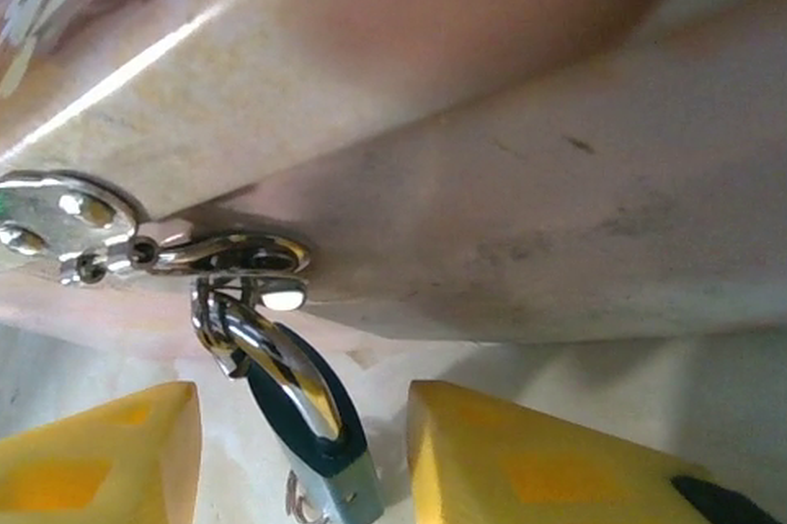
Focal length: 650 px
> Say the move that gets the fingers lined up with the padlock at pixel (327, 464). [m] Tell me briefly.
Just 0.003 meters right and 0.004 meters down.
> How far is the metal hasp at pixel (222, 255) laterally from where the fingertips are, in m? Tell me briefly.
Looks like 0.010 meters left.
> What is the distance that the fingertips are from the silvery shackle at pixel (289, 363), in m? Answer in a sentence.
That's about 0.015 meters.
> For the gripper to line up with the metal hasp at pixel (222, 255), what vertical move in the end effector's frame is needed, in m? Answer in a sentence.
It's 0.032 meters up.
